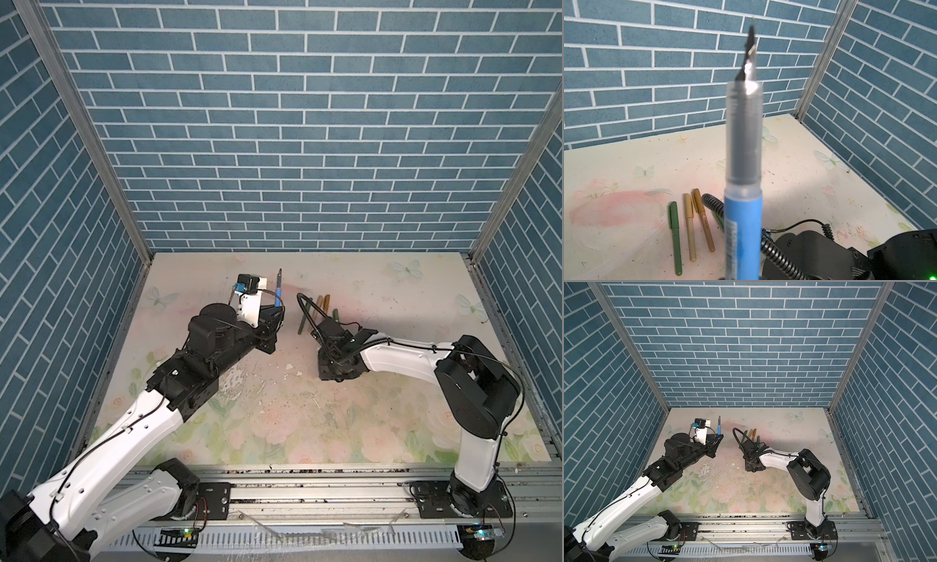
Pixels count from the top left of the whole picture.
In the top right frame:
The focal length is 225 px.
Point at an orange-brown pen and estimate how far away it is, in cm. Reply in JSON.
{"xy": [703, 221], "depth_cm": 46.1}
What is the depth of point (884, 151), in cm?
70.8
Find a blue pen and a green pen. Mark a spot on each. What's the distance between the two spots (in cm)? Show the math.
Blue pen: pixel (743, 243), depth ≈ 6.8 cm
Green pen: pixel (675, 239), depth ≈ 42.0 cm
Offset in the image plane ≈ 17.1 cm
Depth offset = 42.0 − 6.8 = 35.2 cm
Straight-line distance = √(offset in the image plane² + depth offset²) = √(17.1² + 35.2²) = 39.1 cm
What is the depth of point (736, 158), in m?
0.06
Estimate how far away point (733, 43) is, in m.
0.58
